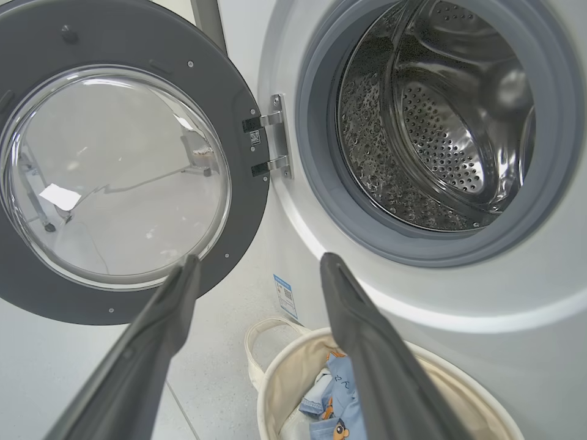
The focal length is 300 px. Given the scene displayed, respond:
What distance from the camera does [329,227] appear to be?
21.92 inches

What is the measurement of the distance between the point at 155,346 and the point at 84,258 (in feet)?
1.442

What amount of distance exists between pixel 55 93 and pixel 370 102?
24.51 inches

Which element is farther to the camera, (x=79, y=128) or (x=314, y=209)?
(x=314, y=209)

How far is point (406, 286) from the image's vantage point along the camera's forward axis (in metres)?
0.471

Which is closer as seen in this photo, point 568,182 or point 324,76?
point 568,182

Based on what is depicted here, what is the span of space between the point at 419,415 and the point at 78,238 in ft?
1.575

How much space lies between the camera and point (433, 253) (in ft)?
1.375

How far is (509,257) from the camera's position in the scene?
1.144 feet

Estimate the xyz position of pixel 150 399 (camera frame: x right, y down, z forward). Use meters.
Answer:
(-0.033, 0.042, 0.064)

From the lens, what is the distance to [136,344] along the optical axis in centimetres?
6.8

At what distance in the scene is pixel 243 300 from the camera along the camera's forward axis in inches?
36.71

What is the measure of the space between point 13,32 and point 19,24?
0.011 m

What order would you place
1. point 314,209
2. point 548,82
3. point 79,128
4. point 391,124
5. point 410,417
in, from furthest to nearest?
point 391,124 > point 314,209 > point 79,128 > point 548,82 > point 410,417

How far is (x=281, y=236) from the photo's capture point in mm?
659

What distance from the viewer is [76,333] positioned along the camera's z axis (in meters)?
0.850

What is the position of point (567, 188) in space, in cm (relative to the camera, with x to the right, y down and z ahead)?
(24.3, -2.8, 28.7)

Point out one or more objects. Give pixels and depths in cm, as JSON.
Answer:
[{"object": "handle", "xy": [263, 325], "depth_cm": 57.9}]
